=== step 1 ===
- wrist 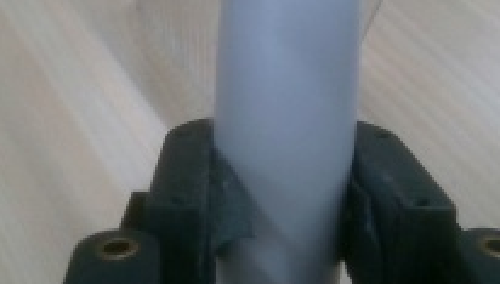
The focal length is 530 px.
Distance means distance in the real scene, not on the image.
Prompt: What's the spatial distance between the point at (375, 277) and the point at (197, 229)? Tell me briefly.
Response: It comes to 2.9 cm.

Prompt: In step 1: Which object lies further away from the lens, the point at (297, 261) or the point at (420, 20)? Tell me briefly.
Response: The point at (420, 20) sits farther back.

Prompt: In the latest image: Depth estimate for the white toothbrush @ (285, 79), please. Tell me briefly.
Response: 8.3 cm, roughly.

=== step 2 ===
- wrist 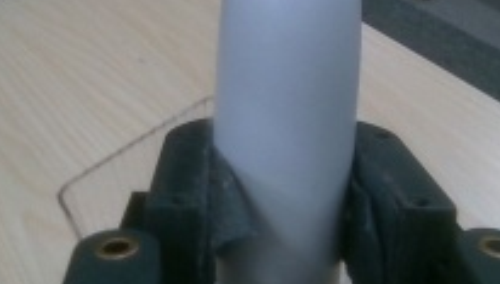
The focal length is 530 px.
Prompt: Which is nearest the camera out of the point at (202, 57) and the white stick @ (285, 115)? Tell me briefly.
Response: I'd say the white stick @ (285, 115).

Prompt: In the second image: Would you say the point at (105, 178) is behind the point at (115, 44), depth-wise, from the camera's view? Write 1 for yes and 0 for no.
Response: 0

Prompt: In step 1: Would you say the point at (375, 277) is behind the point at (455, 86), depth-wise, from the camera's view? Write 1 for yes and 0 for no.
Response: 0

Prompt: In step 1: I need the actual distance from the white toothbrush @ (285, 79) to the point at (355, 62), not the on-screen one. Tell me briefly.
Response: 1.3 cm or so.

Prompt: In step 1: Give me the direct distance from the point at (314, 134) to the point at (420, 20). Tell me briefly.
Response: They're about 24.7 cm apart.

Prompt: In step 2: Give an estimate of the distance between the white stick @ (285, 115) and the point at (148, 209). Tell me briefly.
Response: Straight line: 2.7 cm.

